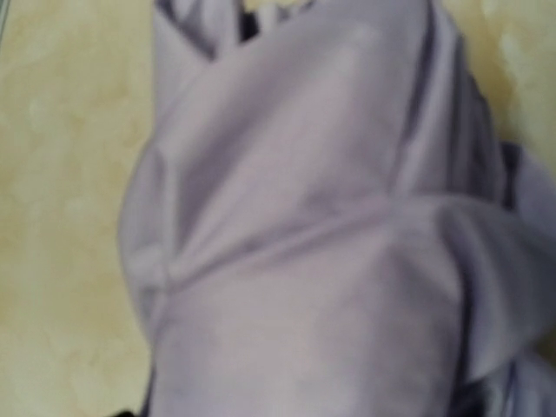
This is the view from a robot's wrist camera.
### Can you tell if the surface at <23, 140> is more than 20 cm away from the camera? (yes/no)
No.

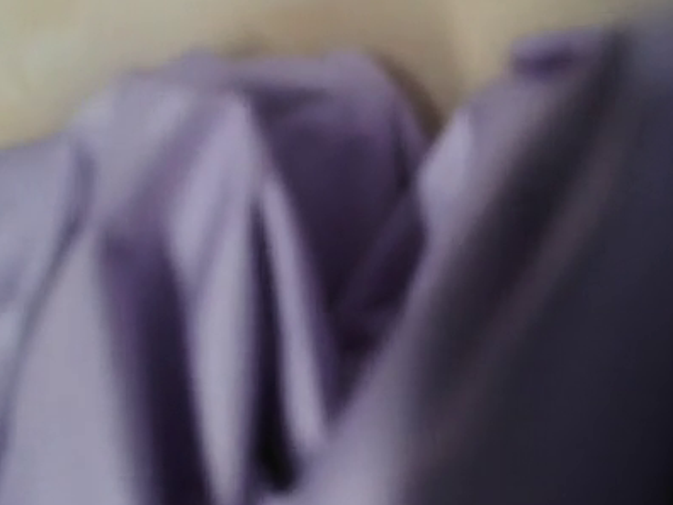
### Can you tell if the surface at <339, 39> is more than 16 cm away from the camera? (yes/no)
No.

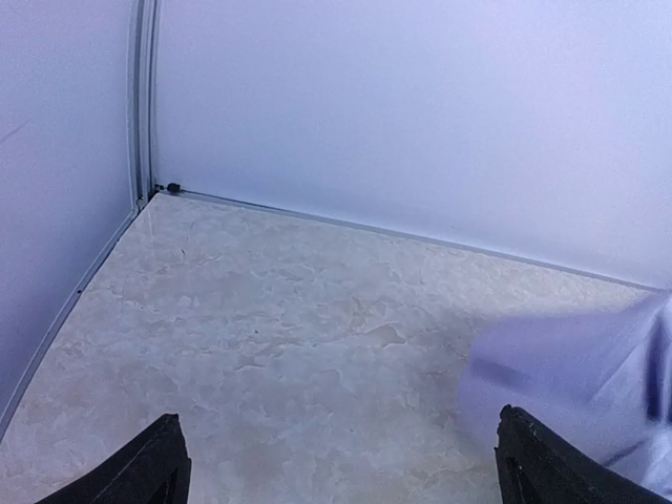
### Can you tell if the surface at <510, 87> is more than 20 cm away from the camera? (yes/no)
Yes.

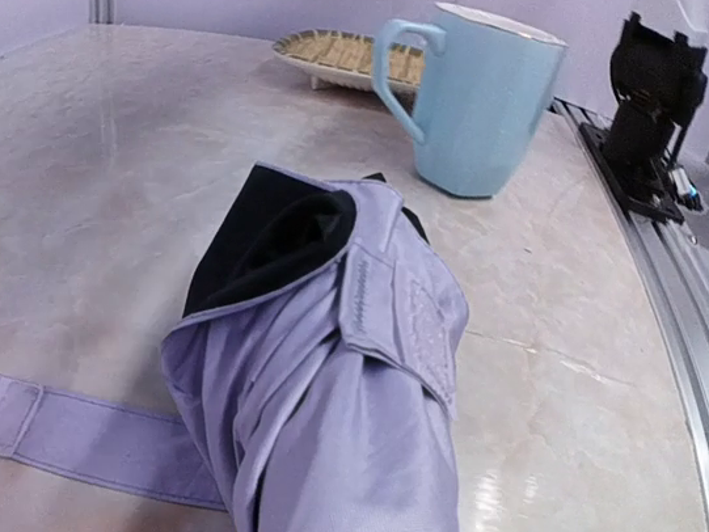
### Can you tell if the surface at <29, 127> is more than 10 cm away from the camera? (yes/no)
Yes.

